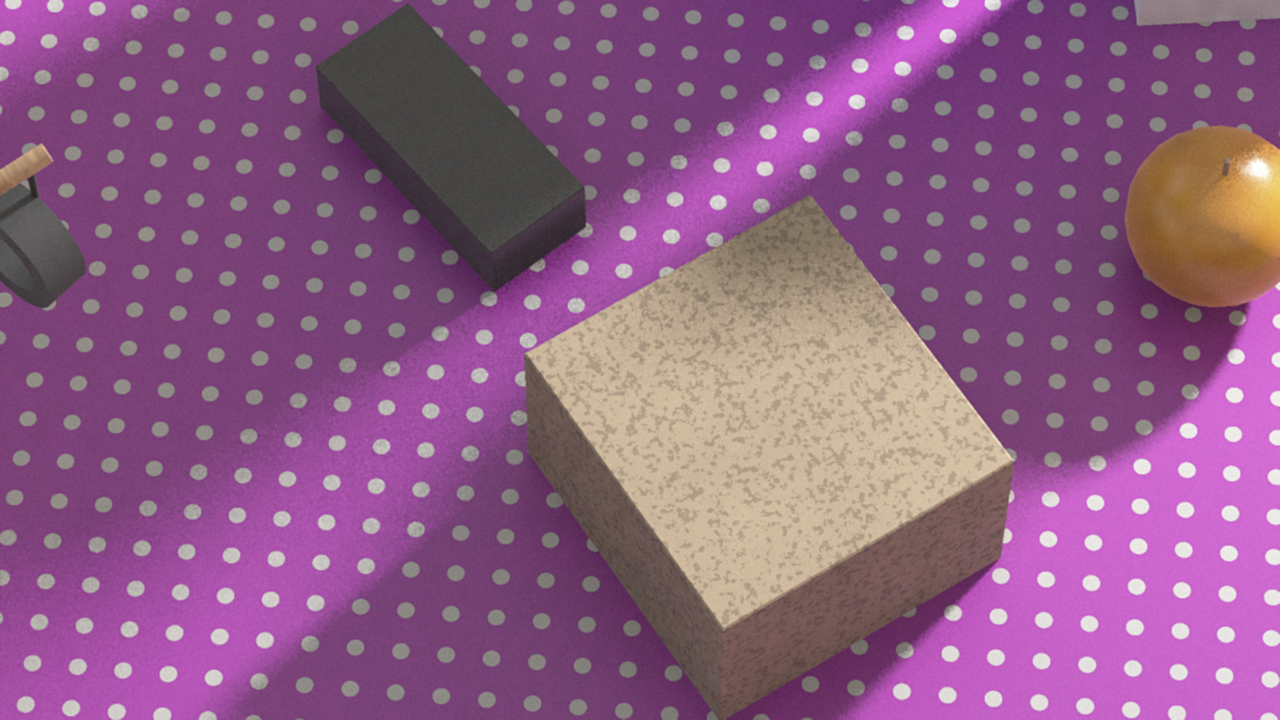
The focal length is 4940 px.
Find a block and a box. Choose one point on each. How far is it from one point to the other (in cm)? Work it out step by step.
Block: at (451, 147), depth ≈ 205.9 cm
Box: at (766, 456), depth ≈ 193.0 cm
Gap in the image plane ≈ 18.0 cm
Depth gap = 205.9 - 193.0 = 12.9 cm
Straight-line distance = √(gap in the image plane² + depth gap²) = √(18.0² + 12.9²) = 22.1 cm
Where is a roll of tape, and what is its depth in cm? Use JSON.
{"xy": [36, 249], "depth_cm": 185.8}
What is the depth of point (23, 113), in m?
2.106
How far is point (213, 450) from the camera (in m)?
2.028
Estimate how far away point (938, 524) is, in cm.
193.6
